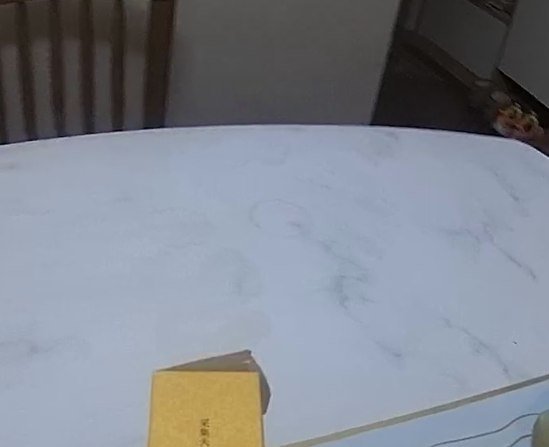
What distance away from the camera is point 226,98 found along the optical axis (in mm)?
1243

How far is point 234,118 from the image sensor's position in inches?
50.41

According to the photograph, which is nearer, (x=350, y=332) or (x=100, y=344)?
(x=100, y=344)

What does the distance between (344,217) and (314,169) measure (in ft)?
0.199

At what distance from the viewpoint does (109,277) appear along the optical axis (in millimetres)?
346

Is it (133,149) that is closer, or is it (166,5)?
(133,149)

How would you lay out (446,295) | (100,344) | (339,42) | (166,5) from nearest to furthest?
1. (100,344)
2. (446,295)
3. (166,5)
4. (339,42)

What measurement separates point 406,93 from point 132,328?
2367 mm

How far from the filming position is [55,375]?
28.5 cm

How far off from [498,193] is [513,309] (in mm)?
151

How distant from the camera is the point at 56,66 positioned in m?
0.955

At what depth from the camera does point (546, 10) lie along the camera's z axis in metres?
2.171

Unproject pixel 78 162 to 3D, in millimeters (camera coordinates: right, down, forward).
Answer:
(-146, -50, 436)

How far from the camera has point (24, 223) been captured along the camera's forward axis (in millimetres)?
373

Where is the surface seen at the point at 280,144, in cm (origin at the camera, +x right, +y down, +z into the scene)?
(0.6, -6.6, 49.5)

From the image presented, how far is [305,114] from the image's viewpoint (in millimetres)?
1349

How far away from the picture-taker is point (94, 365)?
0.294 m

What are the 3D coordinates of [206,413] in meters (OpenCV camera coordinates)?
(-0.017, 0.048, 0.145)

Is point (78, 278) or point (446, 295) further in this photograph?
point (446, 295)

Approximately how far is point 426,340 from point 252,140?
22.7 cm

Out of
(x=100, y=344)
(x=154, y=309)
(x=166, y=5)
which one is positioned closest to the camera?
(x=100, y=344)

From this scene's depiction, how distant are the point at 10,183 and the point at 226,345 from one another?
0.688ft

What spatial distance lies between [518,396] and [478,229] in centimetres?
16.0
